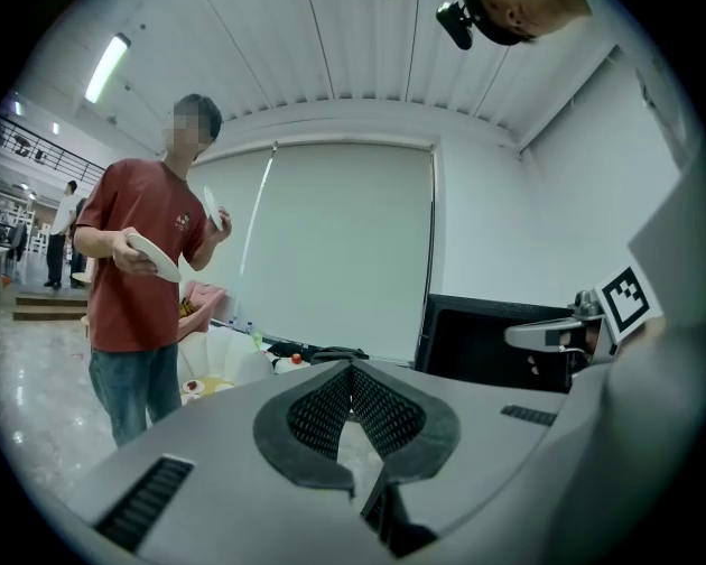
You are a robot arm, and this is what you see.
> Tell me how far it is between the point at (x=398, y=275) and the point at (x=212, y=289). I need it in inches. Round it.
65
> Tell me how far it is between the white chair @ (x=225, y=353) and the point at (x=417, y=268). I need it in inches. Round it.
62
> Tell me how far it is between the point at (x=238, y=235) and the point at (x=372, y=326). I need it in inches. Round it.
59
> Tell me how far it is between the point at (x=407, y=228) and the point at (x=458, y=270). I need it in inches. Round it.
21
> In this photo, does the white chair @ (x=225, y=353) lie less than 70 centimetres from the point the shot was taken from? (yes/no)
no
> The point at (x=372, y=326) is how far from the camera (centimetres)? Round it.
129
